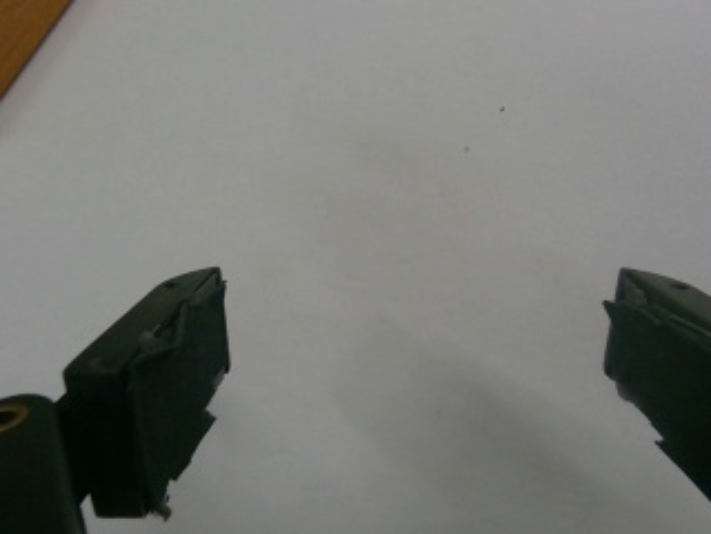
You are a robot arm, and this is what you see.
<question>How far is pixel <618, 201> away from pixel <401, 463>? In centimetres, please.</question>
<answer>11.5 centimetres</answer>
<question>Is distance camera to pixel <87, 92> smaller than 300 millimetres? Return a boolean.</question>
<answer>true</answer>
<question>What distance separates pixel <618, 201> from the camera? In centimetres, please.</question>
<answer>16.3 centimetres</answer>
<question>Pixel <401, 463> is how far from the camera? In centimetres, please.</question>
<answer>12.7 centimetres</answer>
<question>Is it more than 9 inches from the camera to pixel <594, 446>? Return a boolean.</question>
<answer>false</answer>
